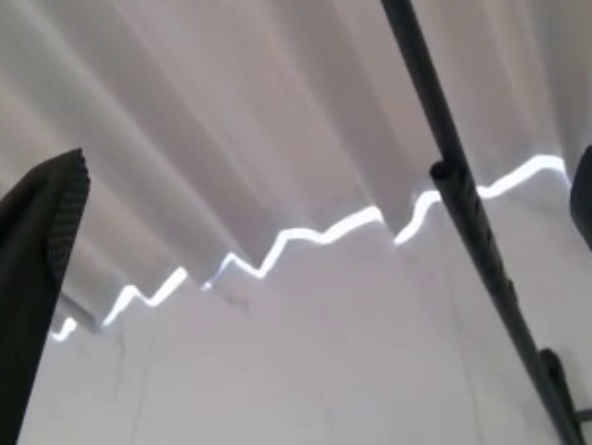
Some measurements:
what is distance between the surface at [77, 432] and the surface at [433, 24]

1.23 meters

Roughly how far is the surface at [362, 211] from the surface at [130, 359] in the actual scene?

0.69 meters

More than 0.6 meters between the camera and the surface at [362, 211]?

yes

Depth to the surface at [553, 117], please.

1.31 meters

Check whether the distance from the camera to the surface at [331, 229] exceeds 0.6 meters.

yes

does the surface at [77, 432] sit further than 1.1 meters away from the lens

yes

